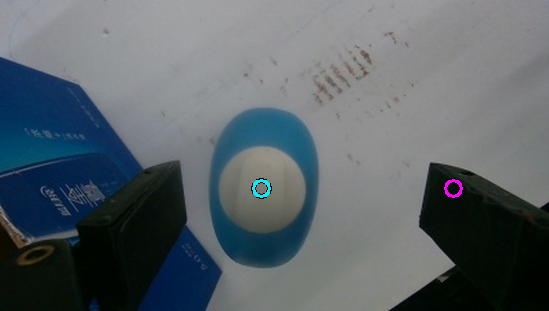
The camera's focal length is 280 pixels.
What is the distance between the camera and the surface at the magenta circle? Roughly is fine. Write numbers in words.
eight centimetres

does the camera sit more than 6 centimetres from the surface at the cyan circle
yes

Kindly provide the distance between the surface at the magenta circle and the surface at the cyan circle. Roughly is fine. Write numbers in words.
six centimetres

